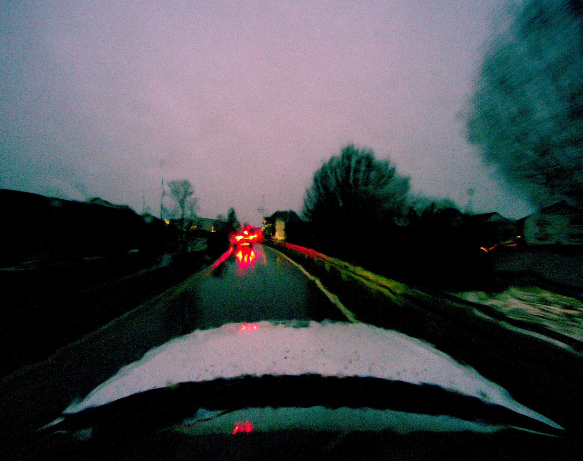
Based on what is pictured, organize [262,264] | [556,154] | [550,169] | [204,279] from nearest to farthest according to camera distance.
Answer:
[550,169], [556,154], [204,279], [262,264]

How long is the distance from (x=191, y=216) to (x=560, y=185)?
35.2ft

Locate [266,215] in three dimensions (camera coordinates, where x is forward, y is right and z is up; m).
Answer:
(42.51, -4.75, 2.59)

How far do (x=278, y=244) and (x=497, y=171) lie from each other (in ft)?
65.2

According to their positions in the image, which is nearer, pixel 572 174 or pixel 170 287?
pixel 572 174

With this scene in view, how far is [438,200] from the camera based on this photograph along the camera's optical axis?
20.9m

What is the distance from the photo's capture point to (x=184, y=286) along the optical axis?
252 inches

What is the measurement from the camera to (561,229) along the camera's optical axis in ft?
12.7

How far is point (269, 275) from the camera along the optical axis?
42077 millimetres

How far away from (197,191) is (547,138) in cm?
976

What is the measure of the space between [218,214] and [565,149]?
2482 cm

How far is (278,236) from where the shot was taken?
75.3 ft

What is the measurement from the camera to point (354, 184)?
1548cm

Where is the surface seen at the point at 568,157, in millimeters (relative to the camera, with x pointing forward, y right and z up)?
(3605, 4183, 1085)

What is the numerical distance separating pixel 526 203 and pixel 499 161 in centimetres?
95

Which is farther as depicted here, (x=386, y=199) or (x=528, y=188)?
(x=386, y=199)

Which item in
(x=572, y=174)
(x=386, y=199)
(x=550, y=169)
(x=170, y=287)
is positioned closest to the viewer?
(x=572, y=174)

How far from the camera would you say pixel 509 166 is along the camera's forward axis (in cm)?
377

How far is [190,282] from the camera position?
705cm

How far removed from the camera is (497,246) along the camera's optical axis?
14.7m

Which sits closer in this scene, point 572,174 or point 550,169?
point 572,174

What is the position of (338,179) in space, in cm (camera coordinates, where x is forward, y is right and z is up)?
(1596, 312, 340)

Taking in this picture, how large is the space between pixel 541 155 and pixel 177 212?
10998 mm
